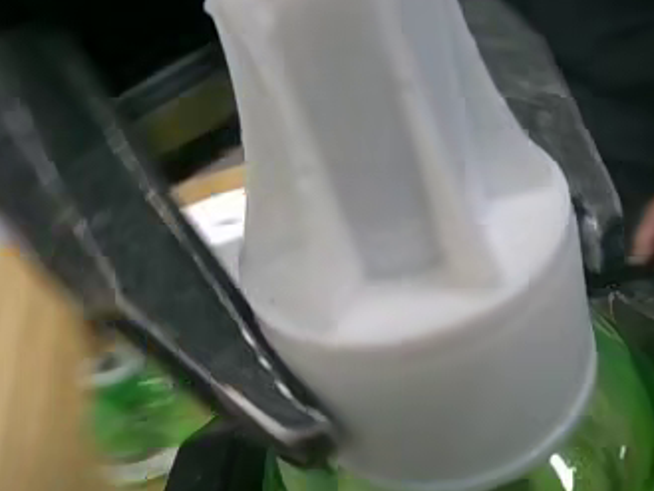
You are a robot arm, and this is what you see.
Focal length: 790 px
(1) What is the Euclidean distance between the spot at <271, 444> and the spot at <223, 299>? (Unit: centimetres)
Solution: 1.4 cm
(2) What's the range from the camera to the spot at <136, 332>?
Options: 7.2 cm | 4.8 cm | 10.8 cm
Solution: 7.2 cm
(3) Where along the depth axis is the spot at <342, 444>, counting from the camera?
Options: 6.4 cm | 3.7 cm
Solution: 6.4 cm
